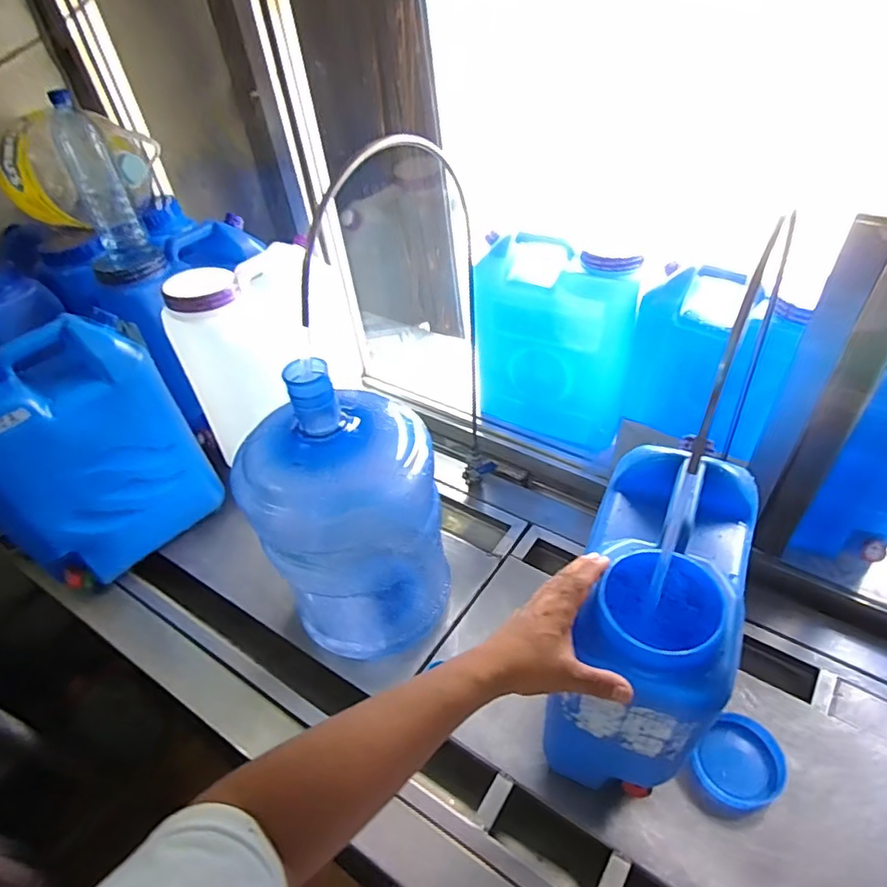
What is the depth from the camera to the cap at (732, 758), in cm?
76.0
